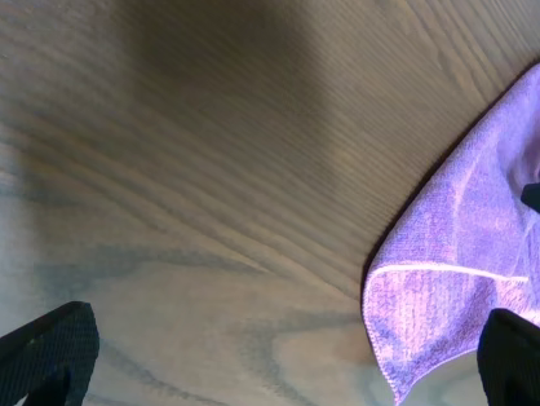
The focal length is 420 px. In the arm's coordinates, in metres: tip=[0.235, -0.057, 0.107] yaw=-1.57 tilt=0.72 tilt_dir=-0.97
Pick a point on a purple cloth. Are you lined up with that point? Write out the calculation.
Purple cloth: at (467, 257)
Going straight down, the gripper lands at: (129, 235)
Offset right in the picture ≈ 0.254 m
Offset up in the picture ≈ -0.045 m
Picture right, in the arm's axes = (cos(yaw), sin(yaw)) = (cos(-1.57), sin(-1.57)) = (0.001, -1.000)
Picture up, in the arm's axes = (-sin(yaw), cos(yaw)) = (1.000, 0.001)
Move = offset right × picture right + offset up × picture up = 0.254 × (0.001, -1.000) + (-0.045) × (1.000, 0.001) = (-0.045, -0.254) m
New position = tip + move = (0.235, -0.057) + (-0.045, -0.254) = (0.190, -0.311) m
Length of the move = √((-0.045)² + (-0.254)²) = 0.258 m
Lined up (within 0.02 m)? 0.258 ≥ 0.02, so no
